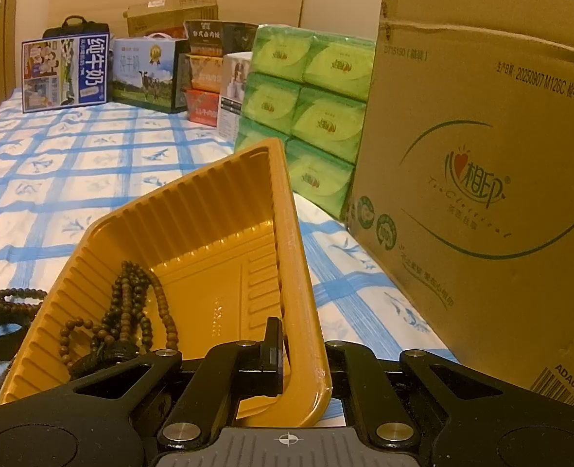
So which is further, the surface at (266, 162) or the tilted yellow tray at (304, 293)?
the surface at (266, 162)
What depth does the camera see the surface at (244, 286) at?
257 mm
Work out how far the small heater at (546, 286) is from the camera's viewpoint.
I can't tell, because I don't see any small heater.
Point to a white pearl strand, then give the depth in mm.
I can't see the white pearl strand here.
